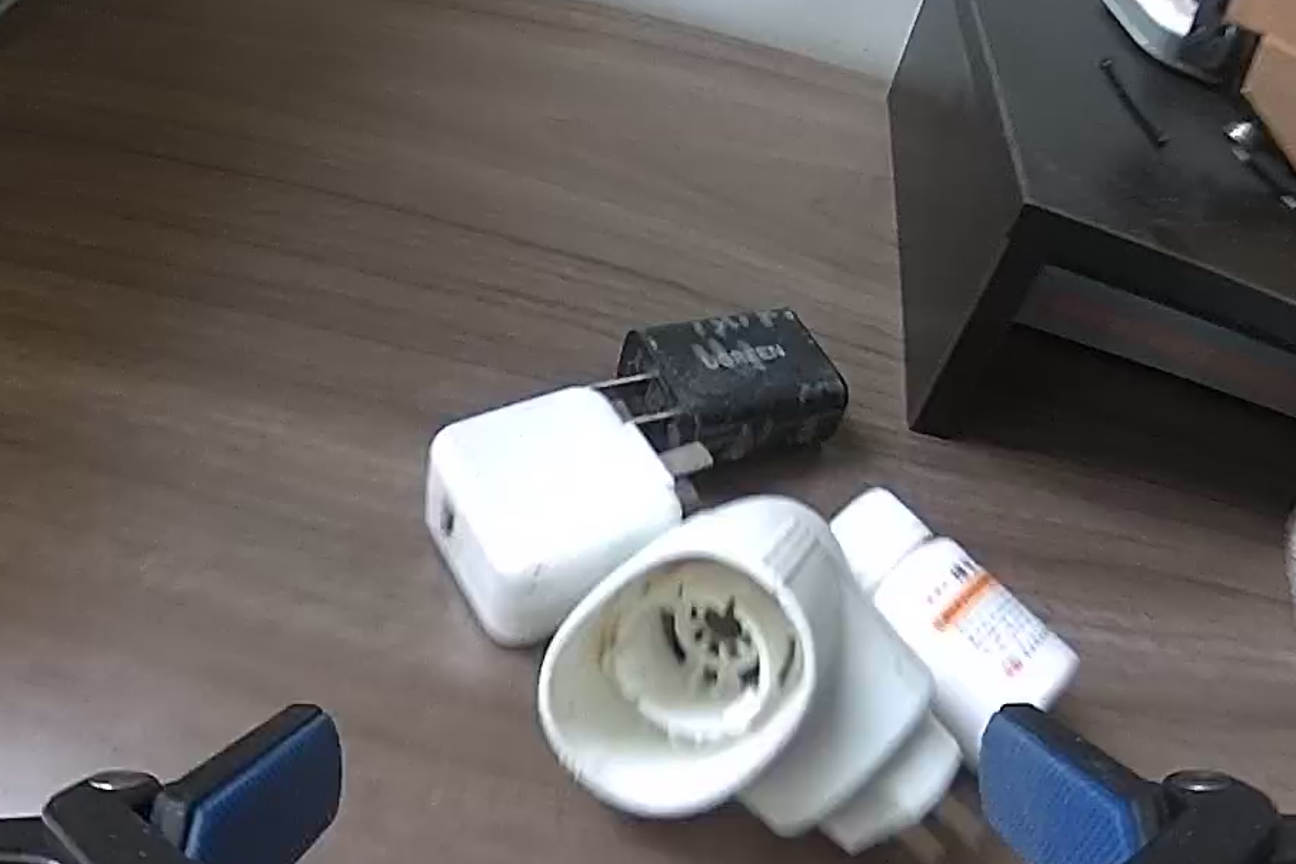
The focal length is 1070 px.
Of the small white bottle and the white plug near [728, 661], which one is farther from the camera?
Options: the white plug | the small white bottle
the small white bottle
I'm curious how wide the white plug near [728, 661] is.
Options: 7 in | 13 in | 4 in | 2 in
2 in
